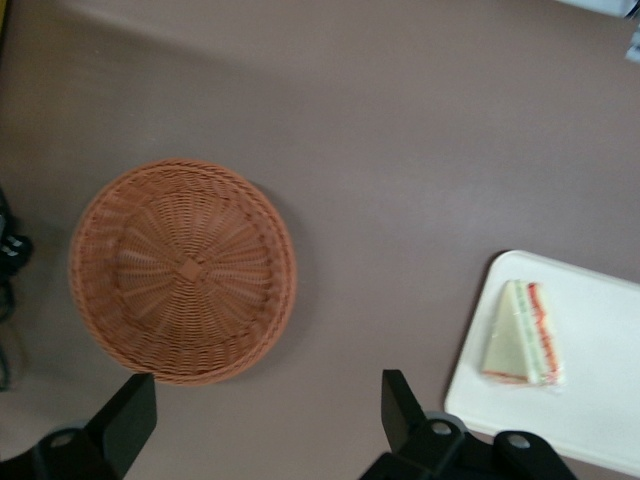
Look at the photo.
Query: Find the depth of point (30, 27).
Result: 52.7 cm
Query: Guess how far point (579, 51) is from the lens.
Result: 52.5 cm
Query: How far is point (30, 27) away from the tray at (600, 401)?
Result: 95.8 cm
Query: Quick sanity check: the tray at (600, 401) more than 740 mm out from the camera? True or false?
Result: False
